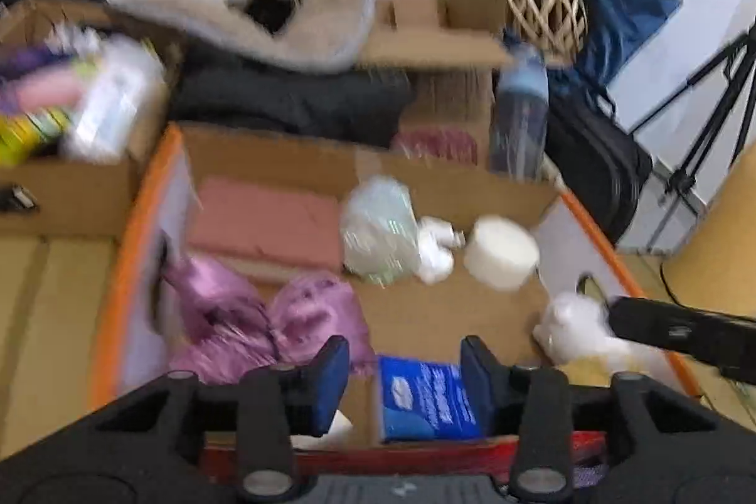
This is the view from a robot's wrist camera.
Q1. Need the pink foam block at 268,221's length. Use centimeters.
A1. 9.8 centimeters

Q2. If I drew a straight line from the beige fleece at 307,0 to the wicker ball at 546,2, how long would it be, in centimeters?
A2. 44.6 centimeters

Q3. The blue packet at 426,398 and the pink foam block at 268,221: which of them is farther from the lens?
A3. the pink foam block

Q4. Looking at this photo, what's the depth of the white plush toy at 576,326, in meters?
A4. 0.296 meters

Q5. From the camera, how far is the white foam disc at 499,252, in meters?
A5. 0.363 meters

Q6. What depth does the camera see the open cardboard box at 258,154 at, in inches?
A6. 12.3 inches

